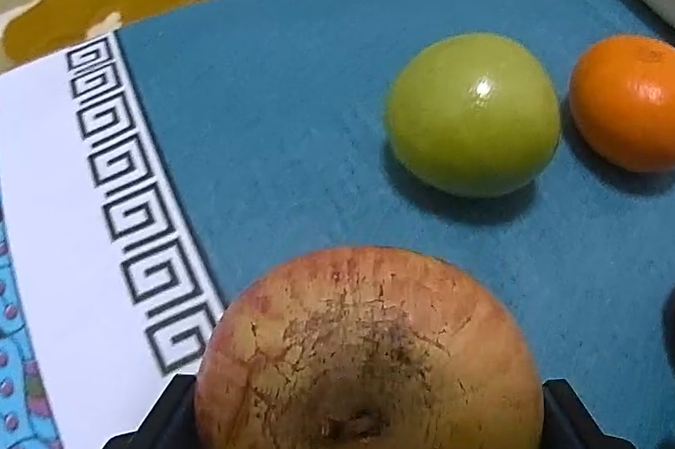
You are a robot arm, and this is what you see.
Q1. With the gripper at the image centre, which of its sides is more likely to bump the orange at x=638, y=96, left or right?
A1. right

Q2. Which sideways nudge to the round apple at x=368, y=401 is the risky one with the orange at x=638, y=96 nearby, right or left from the camera's view?
A2. right

Q3. Two claims: the round apple at x=368, y=401 is to the left of the small green apple at x=474, y=104, or the round apple at x=368, y=401 is to the right of the small green apple at x=474, y=104, from the camera's view. Which direction appears in the false claim: left or right?
A3. right

Q4. Measuring distance in pixels from the image's bottom edge, which of the small green apple at x=474, y=104 or the round apple at x=368, y=401 is farther?
A4. the small green apple

Q5. If the round apple at x=368, y=401 and the orange at x=638, y=96 were towed in a line straight toward the camera, would the round apple at x=368, y=401 be in front?
A5. yes

Q6. In a depth map coloured red for near and blue for far, would the round apple at x=368, y=401 be bluer than the small green apple at x=474, y=104?
A6. no

